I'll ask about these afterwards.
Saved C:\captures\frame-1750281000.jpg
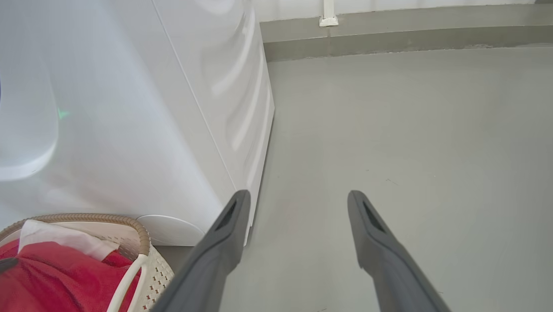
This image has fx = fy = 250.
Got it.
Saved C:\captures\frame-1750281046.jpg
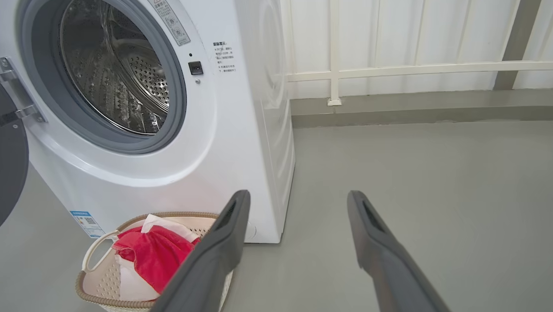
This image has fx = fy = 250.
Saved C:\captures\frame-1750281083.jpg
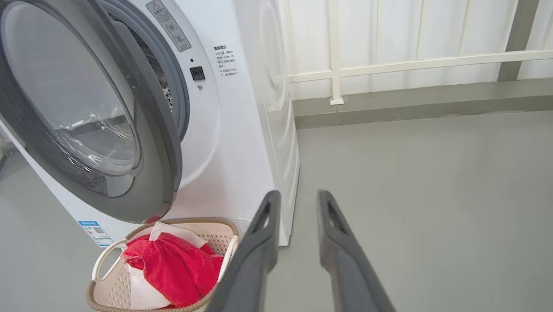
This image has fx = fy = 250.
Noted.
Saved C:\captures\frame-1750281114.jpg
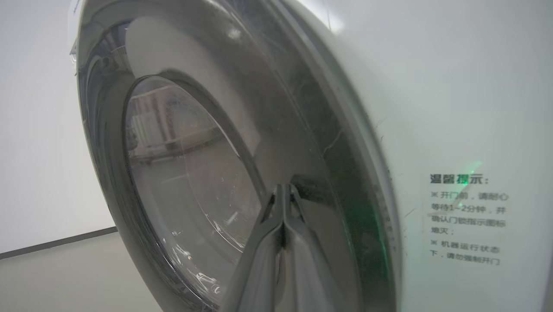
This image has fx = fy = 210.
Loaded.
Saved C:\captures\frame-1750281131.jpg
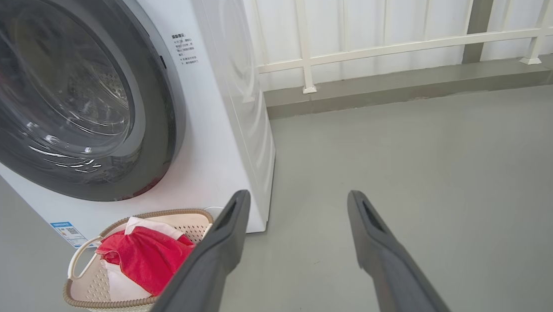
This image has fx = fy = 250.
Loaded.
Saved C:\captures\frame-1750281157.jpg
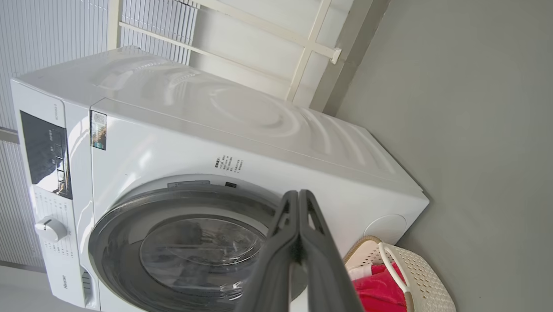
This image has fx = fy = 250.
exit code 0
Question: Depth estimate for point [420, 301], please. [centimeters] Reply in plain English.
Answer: The estimated depth of point [420, 301] from the camera is 40.4 centimetres.

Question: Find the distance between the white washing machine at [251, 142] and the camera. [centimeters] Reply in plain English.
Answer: The white washing machine at [251, 142] has a depth from the camera of 54.2 centimetres.

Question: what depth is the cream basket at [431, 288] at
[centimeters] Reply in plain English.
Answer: The scene depth at the cream basket at [431, 288] is 44.9 centimetres.

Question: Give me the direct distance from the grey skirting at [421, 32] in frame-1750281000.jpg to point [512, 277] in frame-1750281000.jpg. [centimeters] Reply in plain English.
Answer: The distance from the grey skirting at [421, 32] in frame-1750281000.jpg to point [512, 277] in frame-1750281000.jpg is 89.5 centimetres.

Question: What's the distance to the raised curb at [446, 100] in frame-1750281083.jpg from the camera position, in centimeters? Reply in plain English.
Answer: In camera coordinates, the raised curb at [446, 100] in frame-1750281083.jpg has a depth of 124.0 centimetres.

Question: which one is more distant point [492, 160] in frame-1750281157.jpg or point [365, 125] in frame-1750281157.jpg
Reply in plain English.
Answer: Of point [492, 160] in frame-1750281157.jpg and point [365, 125] in frame-1750281157.jpg, the one with the larger depth is point [365, 125] in frame-1750281157.jpg.

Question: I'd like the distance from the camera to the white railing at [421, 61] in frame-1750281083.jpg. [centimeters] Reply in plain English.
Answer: Relative to the camera, the white railing at [421, 61] in frame-1750281083.jpg sits at a depth of 131.3 centimetres.

